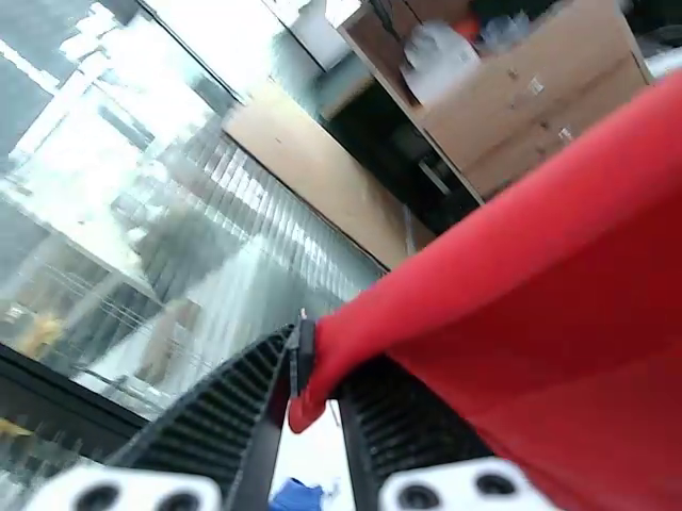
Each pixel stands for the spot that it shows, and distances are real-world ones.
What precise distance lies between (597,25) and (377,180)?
3.698 ft

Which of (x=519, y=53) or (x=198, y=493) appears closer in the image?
(x=198, y=493)

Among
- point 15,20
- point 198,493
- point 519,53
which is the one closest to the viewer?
point 198,493

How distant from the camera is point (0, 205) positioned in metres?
0.924

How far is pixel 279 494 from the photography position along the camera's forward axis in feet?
1.841

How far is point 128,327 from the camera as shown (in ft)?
3.317

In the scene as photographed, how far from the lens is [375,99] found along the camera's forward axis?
230.7cm

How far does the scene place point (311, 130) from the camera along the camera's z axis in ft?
6.956

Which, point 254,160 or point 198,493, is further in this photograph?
point 254,160

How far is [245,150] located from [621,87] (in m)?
1.258

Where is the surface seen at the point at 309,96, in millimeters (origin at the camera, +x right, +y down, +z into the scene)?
(-165, -842, 2547)

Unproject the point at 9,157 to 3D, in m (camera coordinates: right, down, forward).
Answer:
(-0.682, -0.202, 0.990)

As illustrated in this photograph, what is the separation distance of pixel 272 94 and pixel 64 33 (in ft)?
2.800

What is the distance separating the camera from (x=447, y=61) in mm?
1794

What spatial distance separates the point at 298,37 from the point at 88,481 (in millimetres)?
3004

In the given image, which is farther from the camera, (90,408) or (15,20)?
(15,20)

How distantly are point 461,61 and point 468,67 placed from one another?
0.185 ft

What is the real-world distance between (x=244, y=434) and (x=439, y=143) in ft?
5.793

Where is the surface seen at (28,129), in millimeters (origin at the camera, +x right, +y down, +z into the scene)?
(-688, -278, 1061)

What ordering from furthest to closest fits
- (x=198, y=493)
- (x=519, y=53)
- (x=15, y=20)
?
(x=519, y=53), (x=15, y=20), (x=198, y=493)

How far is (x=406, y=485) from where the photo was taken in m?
0.074

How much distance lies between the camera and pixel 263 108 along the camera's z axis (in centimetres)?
193.2

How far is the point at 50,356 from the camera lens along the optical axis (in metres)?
0.852
